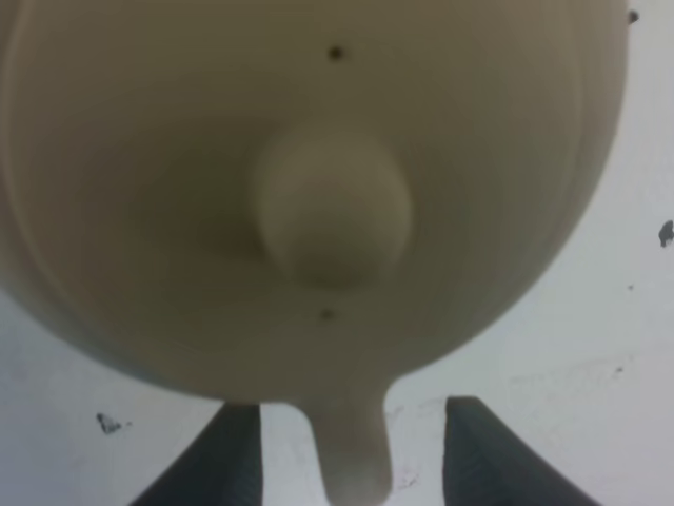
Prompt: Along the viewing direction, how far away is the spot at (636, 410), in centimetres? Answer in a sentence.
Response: Its depth is about 19.7 cm.

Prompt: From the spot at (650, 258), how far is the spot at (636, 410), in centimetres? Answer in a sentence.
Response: They're about 5.8 cm apart.

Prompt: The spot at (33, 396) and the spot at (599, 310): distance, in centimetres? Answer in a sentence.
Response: The distance is about 14.3 cm.

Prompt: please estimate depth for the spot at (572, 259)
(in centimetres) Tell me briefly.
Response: Maybe 15.9 cm.

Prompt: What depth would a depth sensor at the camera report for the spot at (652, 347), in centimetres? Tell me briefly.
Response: 18.2 cm or so.

